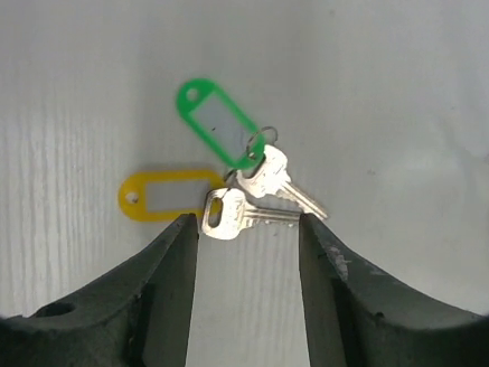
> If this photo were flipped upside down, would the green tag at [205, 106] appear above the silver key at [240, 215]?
No
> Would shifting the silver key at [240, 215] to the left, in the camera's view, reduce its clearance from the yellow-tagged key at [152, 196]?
Yes
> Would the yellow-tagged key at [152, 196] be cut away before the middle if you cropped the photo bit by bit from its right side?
No
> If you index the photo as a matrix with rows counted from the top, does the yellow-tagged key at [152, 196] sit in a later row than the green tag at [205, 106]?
Yes
